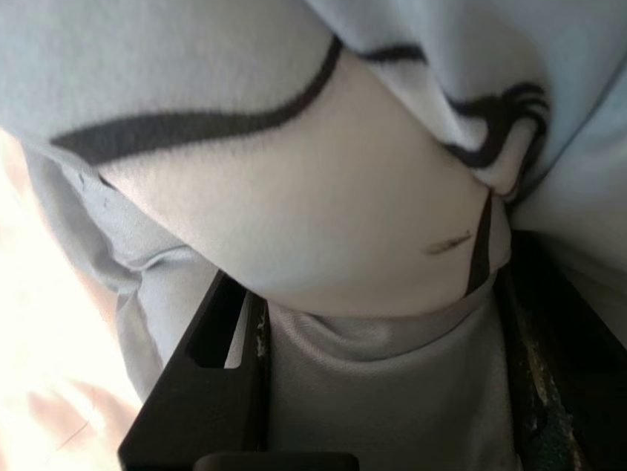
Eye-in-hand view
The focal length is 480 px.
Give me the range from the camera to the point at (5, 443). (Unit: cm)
Approx. 23.7 cm.
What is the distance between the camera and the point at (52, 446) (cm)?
Approx. 22.3 cm.
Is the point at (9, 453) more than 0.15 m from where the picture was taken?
Yes.
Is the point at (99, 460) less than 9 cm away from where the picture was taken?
No.
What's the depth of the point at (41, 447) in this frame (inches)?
Approx. 8.9 in.
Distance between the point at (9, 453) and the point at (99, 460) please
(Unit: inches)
Approx. 2.2 in.
